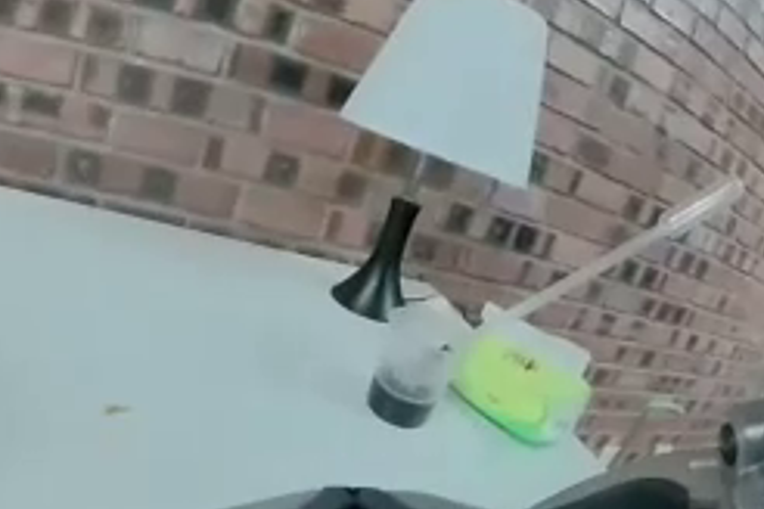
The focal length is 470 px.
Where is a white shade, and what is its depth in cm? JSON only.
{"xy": [454, 88], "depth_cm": 40.5}
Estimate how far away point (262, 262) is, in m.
0.582
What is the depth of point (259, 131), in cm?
59.7
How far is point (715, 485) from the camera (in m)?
0.156
